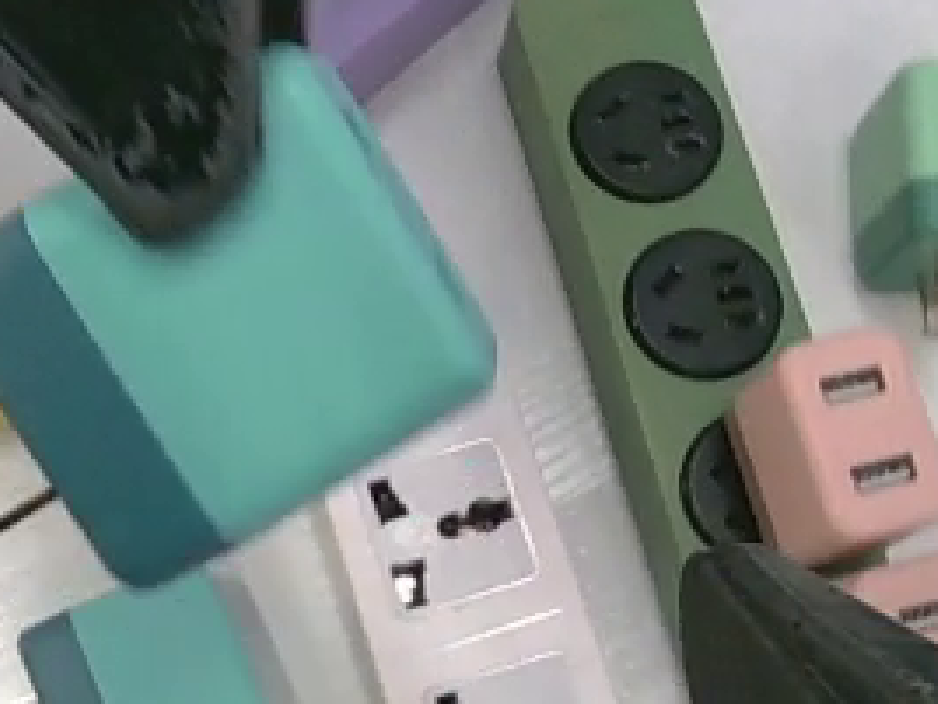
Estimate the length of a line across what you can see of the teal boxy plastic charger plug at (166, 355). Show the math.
Real span ~ 4.6 cm
Edge pixels: (30, 443), (411, 200)
Apparent span = sqrt((411 - 30)**2 + (443 - 200)**2) = 452 px
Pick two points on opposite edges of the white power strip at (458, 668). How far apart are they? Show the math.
Real span ~ 4.7 cm
Edge pixels: (384, 693), (590, 625)
Apparent span = sqrt((590 - 384)**2 + (693 - 625)**2) = 217 px
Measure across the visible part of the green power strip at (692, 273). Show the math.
Real span ~ 5.0 cm
Edge pixels: (574, 309), (782, 247)
Apparent span = sqrt((782 - 574)**2 + (309 - 247)**2) = 217 px
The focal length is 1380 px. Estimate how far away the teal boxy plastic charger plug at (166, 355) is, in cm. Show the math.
Distance = focal length * real span / apparent span = 1380 * 4.6 / 452 = 14.0 cm
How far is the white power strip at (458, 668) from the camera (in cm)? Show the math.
Distance = focal length * real span / apparent span = 1380 * 4.7 / 217 = 29.9 cm
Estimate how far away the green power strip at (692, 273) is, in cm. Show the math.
Distance = focal length * real span / apparent span = 1380 * 5.0 / 217 = 31.8 cm
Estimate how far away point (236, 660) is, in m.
0.30
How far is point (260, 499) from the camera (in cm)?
13.6
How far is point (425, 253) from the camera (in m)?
0.13
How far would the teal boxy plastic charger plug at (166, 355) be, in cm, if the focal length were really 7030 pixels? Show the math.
Distance = focal length * real span / apparent span = 7030 * 4.6 / 452 = 71.5 cm
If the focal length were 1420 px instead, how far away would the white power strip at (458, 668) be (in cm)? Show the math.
Distance = focal length * real span / apparent span = 1420 * 4.7 / 217 = 30.8 cm
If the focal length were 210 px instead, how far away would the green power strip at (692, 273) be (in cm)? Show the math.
Distance = focal length * real span / apparent span = 210 * 5.0 / 217 = 4.8 cm
